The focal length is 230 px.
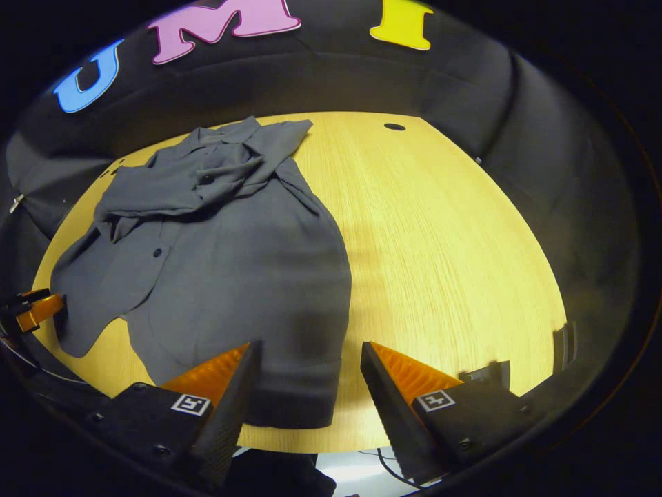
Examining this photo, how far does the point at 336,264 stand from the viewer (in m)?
0.21

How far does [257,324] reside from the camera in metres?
0.17

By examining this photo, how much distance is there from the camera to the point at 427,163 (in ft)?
1.15

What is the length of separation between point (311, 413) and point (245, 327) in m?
0.10

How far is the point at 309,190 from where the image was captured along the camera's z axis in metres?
0.27

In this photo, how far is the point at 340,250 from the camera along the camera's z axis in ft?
0.71

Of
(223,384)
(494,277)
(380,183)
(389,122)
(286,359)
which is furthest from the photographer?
(389,122)

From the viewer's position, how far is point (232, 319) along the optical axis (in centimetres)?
17.1

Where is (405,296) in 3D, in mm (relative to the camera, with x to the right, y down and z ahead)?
(71, 50, 196)

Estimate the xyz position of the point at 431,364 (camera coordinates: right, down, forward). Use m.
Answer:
(0.091, 0.112, 0.154)

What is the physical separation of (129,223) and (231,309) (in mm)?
258

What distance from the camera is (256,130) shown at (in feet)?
1.38

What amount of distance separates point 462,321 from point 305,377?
155 mm

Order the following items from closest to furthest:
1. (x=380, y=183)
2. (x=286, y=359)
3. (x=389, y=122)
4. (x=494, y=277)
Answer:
(x=286, y=359), (x=494, y=277), (x=380, y=183), (x=389, y=122)

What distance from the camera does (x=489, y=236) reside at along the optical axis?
24.5 cm

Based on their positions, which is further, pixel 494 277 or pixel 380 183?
pixel 380 183

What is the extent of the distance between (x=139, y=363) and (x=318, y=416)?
19.1 centimetres

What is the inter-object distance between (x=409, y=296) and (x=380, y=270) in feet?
0.13

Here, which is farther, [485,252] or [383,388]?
[485,252]

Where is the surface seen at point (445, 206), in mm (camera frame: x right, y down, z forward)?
(162, -66, 277)

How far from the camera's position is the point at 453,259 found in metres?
0.22

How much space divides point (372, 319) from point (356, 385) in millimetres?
66

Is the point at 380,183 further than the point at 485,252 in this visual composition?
Yes
